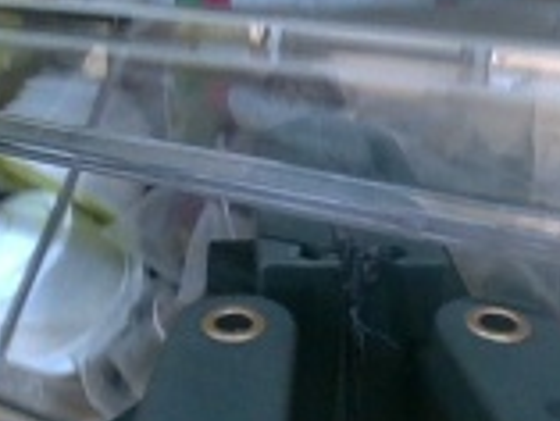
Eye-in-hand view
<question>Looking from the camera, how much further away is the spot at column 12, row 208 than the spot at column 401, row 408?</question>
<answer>12.6 centimetres</answer>
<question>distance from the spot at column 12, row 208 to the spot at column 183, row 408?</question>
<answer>16.1 centimetres</answer>
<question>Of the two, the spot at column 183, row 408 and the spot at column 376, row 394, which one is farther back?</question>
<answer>The spot at column 376, row 394</answer>
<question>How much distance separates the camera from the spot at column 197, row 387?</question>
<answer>6.4 centimetres</answer>
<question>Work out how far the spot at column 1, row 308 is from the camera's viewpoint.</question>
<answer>19.8 centimetres</answer>
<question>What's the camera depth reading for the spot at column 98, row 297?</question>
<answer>20.6 centimetres</answer>
